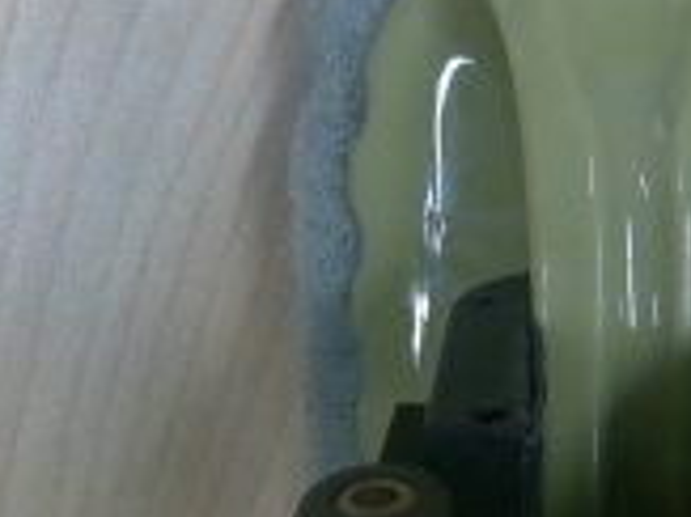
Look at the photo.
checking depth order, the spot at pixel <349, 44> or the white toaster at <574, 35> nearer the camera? white toaster not found
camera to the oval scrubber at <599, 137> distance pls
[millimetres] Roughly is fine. 91
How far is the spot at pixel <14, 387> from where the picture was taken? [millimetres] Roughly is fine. 158
